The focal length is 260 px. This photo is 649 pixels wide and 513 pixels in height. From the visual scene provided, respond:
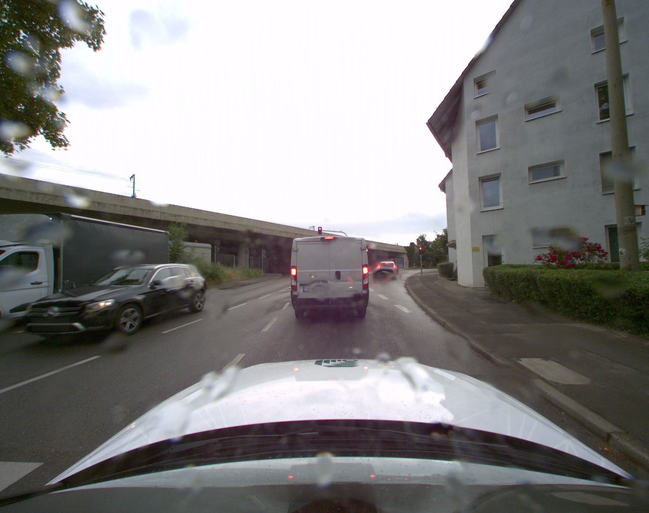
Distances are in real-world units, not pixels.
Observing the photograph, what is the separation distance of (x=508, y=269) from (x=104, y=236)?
13.9 m

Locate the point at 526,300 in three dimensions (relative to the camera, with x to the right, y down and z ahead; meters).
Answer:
(5.91, 1.26, 7.48)

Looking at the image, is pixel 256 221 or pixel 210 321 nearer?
pixel 210 321

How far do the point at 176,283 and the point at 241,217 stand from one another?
27.6 metres

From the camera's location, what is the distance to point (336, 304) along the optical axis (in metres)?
6.74

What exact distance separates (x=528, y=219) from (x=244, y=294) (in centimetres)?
1381

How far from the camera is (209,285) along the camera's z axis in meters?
9.65

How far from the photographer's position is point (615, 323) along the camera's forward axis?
15.6 ft

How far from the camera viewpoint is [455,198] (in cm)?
1492

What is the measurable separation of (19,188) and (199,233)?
566 inches

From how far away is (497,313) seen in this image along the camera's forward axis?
658cm

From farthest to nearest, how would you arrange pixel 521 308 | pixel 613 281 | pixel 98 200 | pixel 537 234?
pixel 98 200
pixel 537 234
pixel 521 308
pixel 613 281

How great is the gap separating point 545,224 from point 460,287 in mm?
4357

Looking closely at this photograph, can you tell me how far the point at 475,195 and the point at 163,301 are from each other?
13102 mm

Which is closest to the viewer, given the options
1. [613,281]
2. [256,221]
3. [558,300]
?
[613,281]

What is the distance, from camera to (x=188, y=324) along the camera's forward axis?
7.07 metres

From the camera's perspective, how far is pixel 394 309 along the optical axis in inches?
336

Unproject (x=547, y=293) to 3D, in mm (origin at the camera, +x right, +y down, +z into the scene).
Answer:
(5514, 910, 6298)

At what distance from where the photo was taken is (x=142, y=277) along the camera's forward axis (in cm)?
860

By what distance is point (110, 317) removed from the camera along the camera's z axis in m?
5.96

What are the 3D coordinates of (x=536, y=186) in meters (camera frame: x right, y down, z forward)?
(8.87, -2.88, 10.75)

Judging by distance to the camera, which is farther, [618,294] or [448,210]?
[448,210]

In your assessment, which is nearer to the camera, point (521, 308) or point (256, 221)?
point (521, 308)
